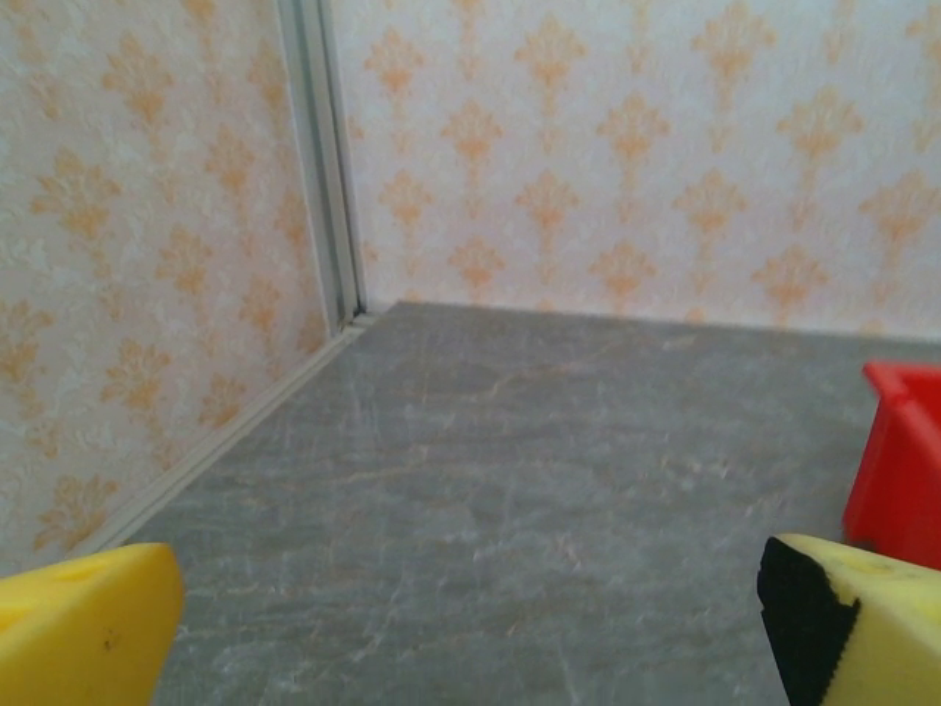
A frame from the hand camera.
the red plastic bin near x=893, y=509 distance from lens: 25.1 centimetres
